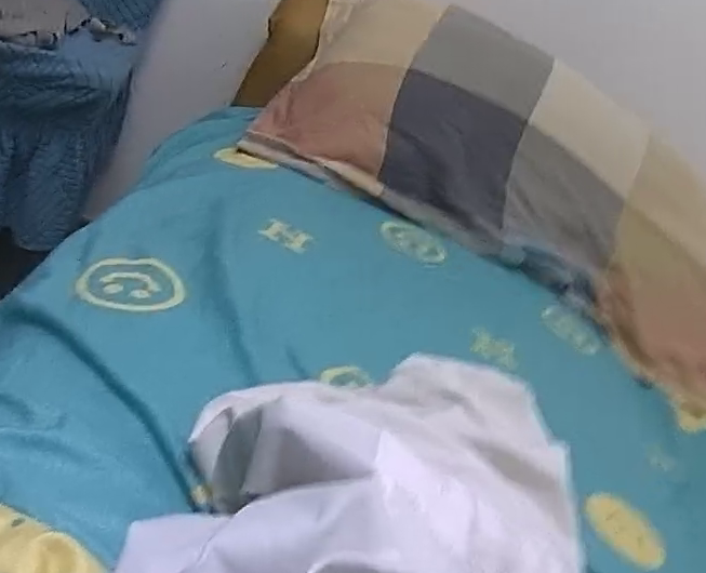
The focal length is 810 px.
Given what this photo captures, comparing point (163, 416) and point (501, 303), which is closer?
point (163, 416)

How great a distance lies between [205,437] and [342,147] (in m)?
0.657

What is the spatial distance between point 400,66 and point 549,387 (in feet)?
1.614

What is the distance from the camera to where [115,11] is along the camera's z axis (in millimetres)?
1177

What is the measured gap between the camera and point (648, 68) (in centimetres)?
124.1

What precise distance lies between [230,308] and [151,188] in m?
0.207

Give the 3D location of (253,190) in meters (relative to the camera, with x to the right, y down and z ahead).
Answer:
(-0.095, -0.094, 0.778)

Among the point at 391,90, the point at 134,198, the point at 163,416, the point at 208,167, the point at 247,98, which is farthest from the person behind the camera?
the point at 247,98

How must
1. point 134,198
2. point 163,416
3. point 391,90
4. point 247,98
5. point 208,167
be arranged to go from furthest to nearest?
point 247,98 → point 391,90 → point 208,167 → point 134,198 → point 163,416

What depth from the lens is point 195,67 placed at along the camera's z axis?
50.11 inches

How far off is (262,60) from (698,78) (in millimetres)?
691

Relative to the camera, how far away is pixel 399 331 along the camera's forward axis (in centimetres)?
65.2

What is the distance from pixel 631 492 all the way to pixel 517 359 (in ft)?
0.553

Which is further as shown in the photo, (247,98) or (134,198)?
(247,98)

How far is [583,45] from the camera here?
1235 millimetres

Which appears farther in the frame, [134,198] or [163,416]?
[134,198]

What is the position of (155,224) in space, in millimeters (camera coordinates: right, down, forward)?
(-155, -54, 633)

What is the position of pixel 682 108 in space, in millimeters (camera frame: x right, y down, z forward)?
(528, -319, 1257)

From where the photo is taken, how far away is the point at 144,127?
4.290 ft

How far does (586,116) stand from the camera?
1.095m

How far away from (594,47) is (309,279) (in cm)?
80.7

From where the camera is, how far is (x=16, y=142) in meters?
0.892

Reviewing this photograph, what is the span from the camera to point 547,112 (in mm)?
1067
